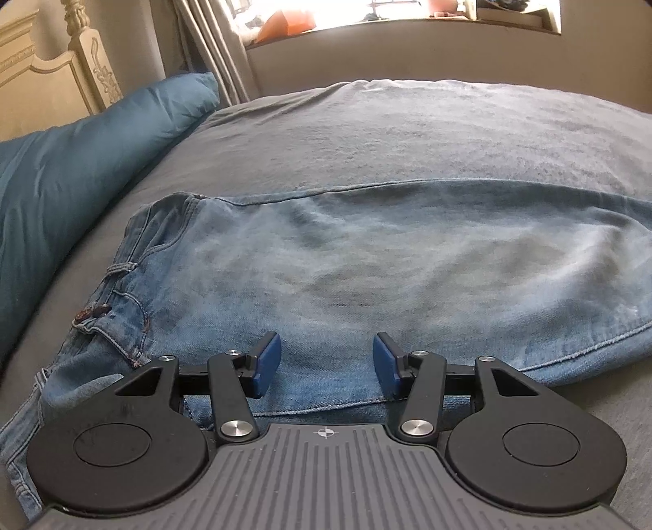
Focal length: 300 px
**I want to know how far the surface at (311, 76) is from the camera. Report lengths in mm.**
about 1136 millimeters

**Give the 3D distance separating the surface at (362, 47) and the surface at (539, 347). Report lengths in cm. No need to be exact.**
about 128 centimeters

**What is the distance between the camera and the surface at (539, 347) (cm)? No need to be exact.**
about 13 centimeters

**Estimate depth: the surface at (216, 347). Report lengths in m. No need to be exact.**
about 0.17 meters

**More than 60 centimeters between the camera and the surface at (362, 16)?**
yes

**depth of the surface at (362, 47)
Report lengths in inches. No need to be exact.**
about 40 inches

